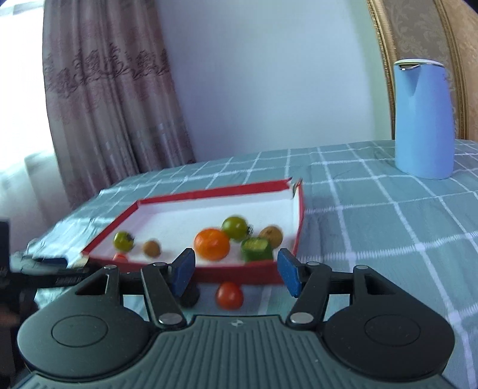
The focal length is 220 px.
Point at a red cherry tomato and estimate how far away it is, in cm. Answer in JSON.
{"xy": [229, 295], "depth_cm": 18.7}
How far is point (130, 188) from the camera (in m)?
0.658
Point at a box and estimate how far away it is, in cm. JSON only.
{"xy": [239, 270], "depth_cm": 20.4}
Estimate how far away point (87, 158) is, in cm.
93.2
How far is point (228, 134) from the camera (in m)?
1.297
